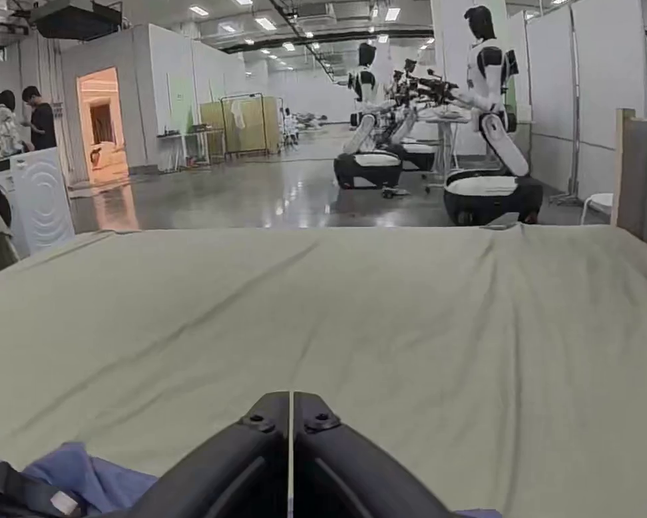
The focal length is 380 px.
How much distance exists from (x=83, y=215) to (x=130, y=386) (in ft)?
15.195

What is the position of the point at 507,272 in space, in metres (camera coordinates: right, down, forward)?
(0.407, 0.033, 0.776)

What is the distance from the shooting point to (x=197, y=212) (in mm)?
3755

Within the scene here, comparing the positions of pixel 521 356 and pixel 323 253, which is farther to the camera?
pixel 323 253

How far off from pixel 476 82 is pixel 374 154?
1660mm

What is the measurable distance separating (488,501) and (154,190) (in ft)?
18.859

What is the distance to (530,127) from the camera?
11.876 ft

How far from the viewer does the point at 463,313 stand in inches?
24.90

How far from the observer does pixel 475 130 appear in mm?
2452

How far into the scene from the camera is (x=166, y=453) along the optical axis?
1.197 ft

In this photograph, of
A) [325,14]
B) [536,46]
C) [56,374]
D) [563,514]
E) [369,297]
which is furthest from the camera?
[325,14]

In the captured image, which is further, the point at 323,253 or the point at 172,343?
the point at 323,253

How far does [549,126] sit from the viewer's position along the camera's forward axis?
321.8cm

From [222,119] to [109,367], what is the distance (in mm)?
7641

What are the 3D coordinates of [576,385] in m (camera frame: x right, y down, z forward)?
(0.342, 0.173, 0.421)

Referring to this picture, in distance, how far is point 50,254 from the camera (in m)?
1.079

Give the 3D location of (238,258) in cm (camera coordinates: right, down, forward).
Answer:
(-21.7, -0.2, 95.1)

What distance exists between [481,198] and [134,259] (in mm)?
2157

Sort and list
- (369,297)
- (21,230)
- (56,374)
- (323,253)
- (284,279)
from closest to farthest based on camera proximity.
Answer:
(56,374) < (369,297) < (284,279) < (323,253) < (21,230)

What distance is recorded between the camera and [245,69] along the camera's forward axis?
7282 mm

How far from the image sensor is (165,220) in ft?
11.596

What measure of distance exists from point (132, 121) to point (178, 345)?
24.249 ft

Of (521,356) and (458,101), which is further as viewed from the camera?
(458,101)
